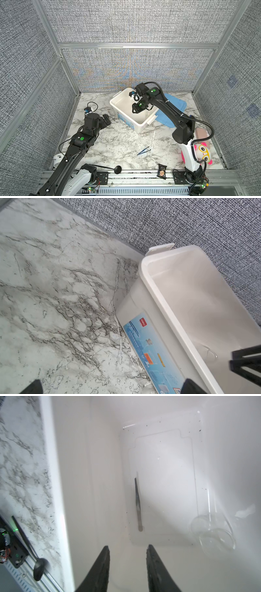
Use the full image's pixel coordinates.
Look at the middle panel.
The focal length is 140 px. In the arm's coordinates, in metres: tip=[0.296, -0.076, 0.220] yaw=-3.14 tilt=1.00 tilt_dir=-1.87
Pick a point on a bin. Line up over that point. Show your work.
Bin: at (162, 299)
Going straight down, the gripper lands at: (62, 385)
Offset right in the image ≈ 0.109 m
Offset up in the image ≈ 0.112 m
Image right, in the arm's axes = (cos(yaw), sin(yaw)) = (cos(-3.14), sin(-3.14)) = (-1.000, -0.002)
Image up, in the arm's axes = (-sin(yaw), cos(yaw)) = (0.002, -1.000)
Move = offset right × image right + offset up × image up = 0.109 × (-1.000, -0.002) + 0.112 × (0.002, -1.000) = (-0.109, -0.112) m
Target = tip + move = (0.296, -0.076) + (-0.109, -0.112) = (0.187, -0.188) m
Length of the move = √((-0.109)² + (-0.112)²) = 0.156 m
Lined up already (within 0.02 m)? 0.156 ≥ 0.02, so no
